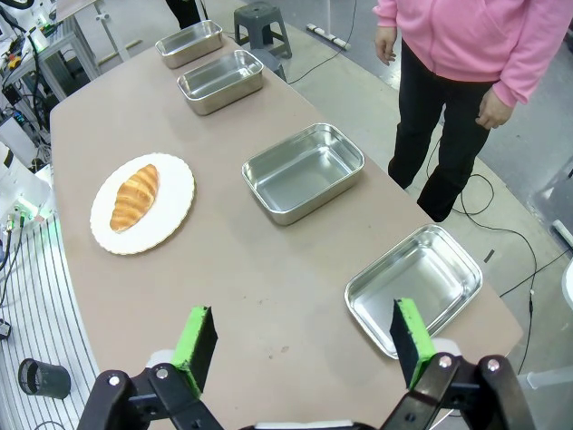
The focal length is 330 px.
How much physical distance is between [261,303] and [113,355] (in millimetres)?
263

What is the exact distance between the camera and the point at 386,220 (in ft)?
1.703

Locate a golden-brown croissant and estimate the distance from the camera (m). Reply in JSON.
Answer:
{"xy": [134, 196], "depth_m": 0.551}

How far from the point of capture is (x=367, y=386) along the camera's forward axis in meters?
0.395

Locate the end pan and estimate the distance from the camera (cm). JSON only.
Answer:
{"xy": [415, 287], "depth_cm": 45.6}

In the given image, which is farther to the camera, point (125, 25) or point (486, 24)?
point (125, 25)

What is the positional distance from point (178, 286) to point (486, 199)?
1601 millimetres

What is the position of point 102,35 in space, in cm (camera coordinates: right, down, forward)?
(-183.1, -179.9, 256.5)

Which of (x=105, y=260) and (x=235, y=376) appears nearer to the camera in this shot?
(x=235, y=376)

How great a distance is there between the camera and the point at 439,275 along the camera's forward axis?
0.458m

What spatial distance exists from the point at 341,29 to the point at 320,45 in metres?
0.295

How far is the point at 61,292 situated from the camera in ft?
2.203

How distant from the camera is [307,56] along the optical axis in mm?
2292

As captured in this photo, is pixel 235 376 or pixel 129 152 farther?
pixel 129 152

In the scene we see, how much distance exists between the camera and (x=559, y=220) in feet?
4.374

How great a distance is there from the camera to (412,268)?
1.538 feet

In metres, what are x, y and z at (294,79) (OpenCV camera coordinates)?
(0.054, -0.946, 2.155)

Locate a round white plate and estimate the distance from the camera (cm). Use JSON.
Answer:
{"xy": [169, 223], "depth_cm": 54.5}

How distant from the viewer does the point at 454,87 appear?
78.9 centimetres

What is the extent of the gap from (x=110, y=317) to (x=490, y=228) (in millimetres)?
1627
